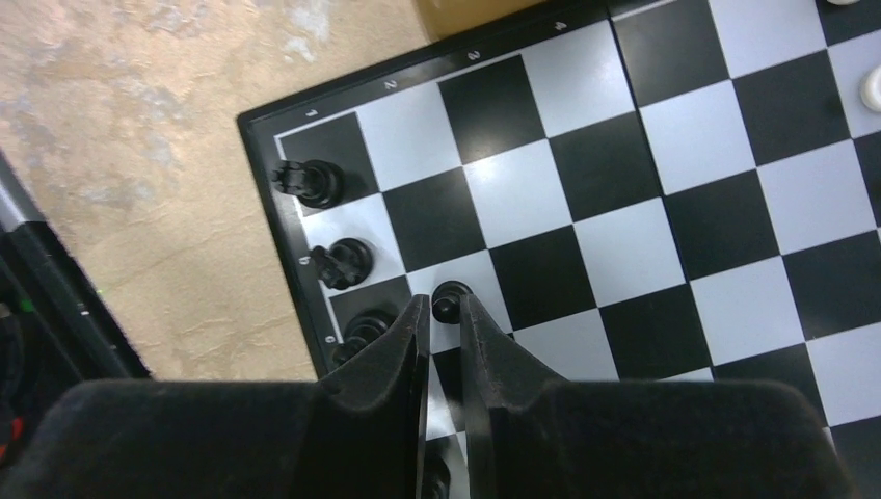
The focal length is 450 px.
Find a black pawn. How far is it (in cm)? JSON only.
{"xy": [442, 295], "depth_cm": 16.4}
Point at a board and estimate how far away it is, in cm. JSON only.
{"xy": [607, 158], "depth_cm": 15.8}
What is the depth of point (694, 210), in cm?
15.6
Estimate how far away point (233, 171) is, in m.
0.189
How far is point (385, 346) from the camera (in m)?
0.097
